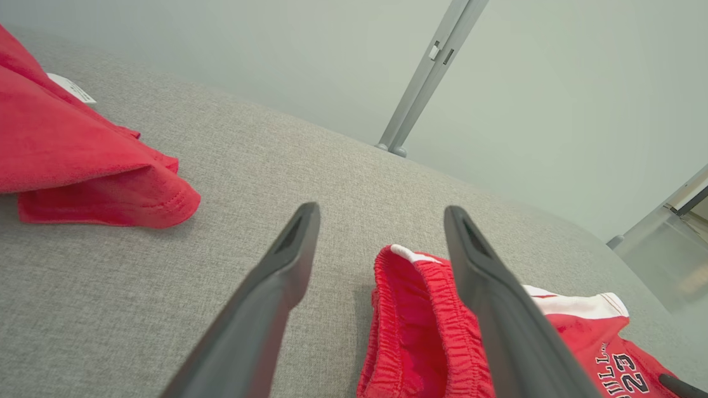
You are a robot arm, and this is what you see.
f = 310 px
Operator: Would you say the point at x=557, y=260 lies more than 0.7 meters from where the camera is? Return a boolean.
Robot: false
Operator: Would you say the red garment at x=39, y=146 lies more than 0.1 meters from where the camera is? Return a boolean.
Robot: true
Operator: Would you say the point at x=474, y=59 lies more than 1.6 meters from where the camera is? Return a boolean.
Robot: false
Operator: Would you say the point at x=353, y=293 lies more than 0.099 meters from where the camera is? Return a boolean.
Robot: true
